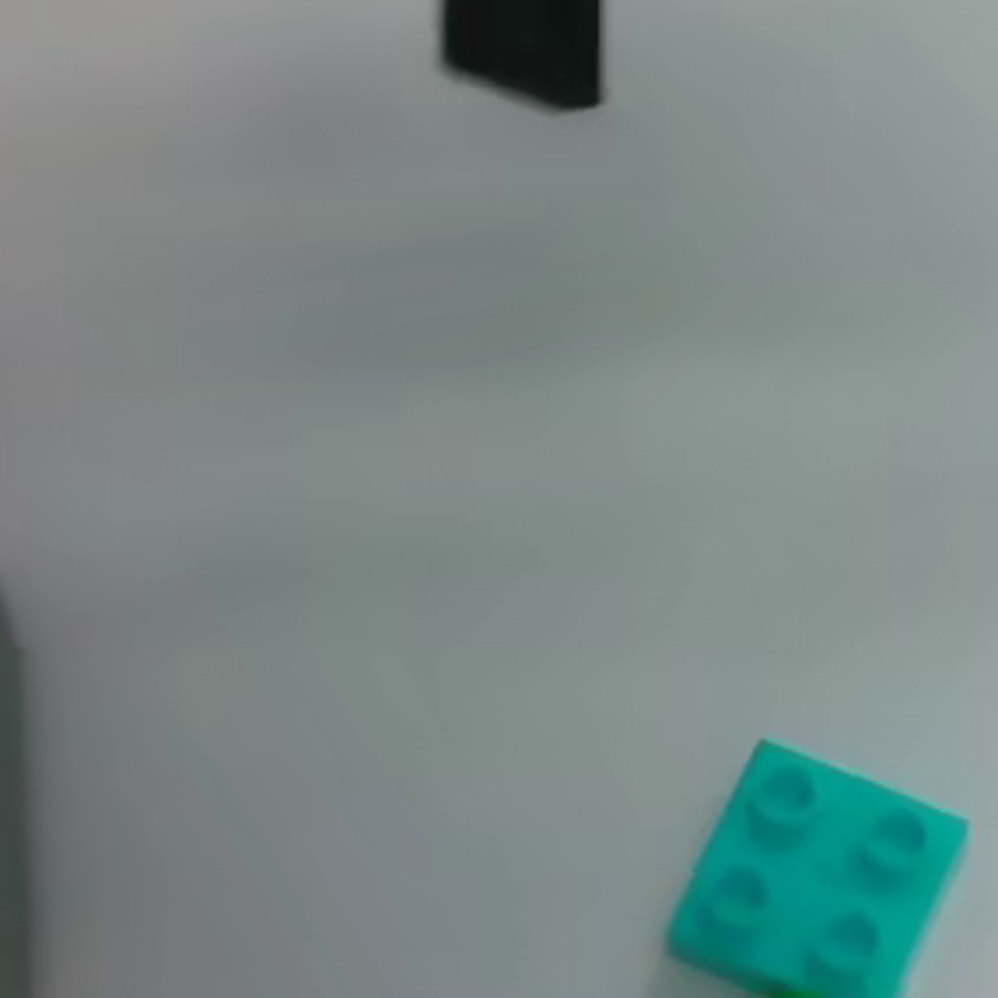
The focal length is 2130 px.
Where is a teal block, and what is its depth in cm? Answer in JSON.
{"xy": [821, 873], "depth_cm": 28.1}
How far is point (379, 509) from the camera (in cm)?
32.2
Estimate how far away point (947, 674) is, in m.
0.30
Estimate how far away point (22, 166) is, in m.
0.36
